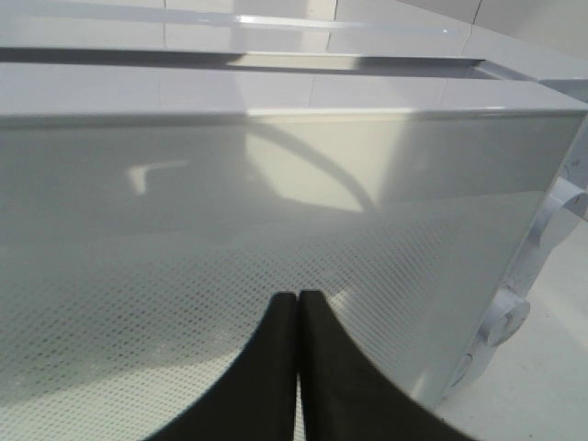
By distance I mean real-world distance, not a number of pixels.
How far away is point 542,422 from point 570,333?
0.415 ft

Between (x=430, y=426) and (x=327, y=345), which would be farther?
(x=327, y=345)

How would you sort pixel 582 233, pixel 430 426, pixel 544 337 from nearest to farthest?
pixel 430 426, pixel 544 337, pixel 582 233

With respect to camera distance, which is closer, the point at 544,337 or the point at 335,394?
the point at 335,394

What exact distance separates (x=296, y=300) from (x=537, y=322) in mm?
435

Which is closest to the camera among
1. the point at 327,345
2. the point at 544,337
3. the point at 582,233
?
the point at 327,345

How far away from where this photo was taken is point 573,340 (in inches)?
17.51

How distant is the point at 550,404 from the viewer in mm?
377

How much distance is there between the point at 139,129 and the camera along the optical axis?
10.4cm

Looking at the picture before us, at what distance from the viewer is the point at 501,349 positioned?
1.372 ft

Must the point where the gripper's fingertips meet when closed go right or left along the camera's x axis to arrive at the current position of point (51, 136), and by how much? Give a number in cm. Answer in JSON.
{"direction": "left", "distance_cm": 5.2}

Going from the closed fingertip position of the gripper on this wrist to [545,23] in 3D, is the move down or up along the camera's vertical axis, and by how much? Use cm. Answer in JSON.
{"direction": "up", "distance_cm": 27.3}

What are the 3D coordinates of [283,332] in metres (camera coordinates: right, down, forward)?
(-0.002, 0.027, 0.094)

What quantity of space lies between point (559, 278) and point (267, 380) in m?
0.551

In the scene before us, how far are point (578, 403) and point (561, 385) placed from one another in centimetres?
1.8

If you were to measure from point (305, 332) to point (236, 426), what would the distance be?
1.38 inches

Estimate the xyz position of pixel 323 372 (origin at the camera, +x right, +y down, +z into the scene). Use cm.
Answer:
(0.5, 3.0, 7.9)

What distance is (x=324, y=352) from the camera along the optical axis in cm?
8.6

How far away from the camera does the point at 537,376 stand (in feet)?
1.313

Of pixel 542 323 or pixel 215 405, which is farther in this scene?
pixel 542 323

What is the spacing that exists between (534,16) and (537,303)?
403mm

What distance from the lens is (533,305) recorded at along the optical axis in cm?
48.0

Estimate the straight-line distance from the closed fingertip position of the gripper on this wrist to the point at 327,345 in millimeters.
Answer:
33

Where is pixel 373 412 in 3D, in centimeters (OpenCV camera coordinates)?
(1.2, 3.1, 6.7)

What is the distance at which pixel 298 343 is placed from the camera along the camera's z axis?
0.100m

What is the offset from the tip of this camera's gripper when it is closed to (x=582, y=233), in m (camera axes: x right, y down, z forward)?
(0.396, 0.014, 0.503)

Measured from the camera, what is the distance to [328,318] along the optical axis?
0.100m
